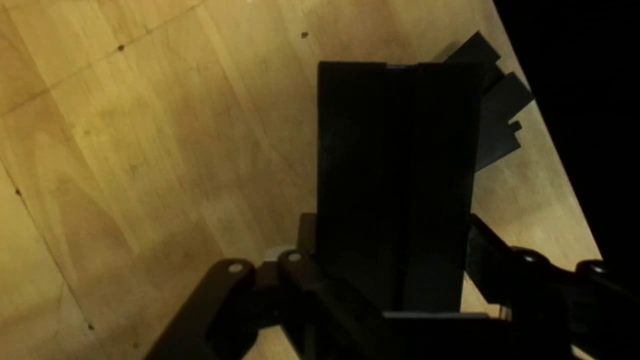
between pixel column 528, row 114 and the black bar at column 357, row 164 which is further from camera pixel column 528, row 114
I'm trying to figure out if pixel column 419, row 283 or pixel column 348, row 321 is closer to the camera. Which? pixel column 348, row 321
Which one is deeper in the image, pixel column 570, row 237 or pixel column 347, row 80? pixel column 570, row 237
Find the depth of pixel column 262, row 145. [centimetres] ~32.4 cm
Based on this photo, what's the distance between the black bar at column 357, row 164 and pixel column 570, row 237, in centimetres? ~26.3 cm
